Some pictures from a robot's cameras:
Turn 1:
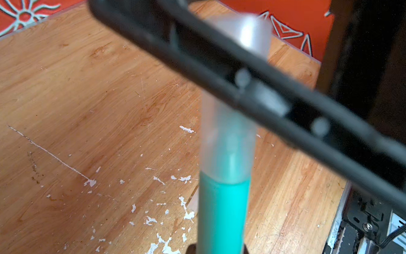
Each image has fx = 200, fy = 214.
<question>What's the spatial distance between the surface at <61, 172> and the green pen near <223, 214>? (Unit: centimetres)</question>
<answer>About 35.5 cm</answer>
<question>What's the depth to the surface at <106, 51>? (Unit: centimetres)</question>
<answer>About 46.9 cm</answer>
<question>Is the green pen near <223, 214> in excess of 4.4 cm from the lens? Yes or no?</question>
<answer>Yes</answer>
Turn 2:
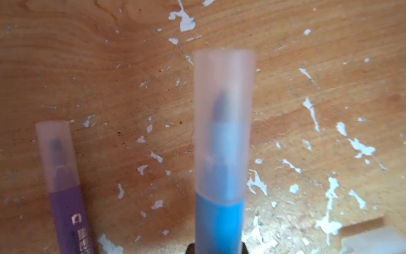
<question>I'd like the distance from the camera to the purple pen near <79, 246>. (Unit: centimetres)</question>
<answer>About 11.3 cm</answer>
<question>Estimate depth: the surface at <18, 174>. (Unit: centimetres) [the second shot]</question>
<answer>About 12.5 cm</answer>
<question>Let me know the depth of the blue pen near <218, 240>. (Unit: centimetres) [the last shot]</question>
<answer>About 5.7 cm</answer>
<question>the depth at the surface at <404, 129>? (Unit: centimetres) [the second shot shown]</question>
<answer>About 14.1 cm</answer>
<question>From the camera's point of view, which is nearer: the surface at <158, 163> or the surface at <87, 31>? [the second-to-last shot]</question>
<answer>The surface at <158, 163></answer>
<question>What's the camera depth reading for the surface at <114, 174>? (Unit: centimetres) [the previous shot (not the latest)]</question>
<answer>About 33.3 cm</answer>
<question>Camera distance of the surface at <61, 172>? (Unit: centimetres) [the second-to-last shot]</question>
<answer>About 32.6 cm</answer>
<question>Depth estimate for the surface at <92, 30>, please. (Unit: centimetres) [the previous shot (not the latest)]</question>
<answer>About 49.7 cm</answer>
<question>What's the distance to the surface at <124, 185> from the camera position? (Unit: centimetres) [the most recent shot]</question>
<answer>About 12.7 cm</answer>
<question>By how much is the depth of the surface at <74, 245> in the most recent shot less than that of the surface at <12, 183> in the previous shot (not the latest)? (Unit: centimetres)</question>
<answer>19.9 cm</answer>
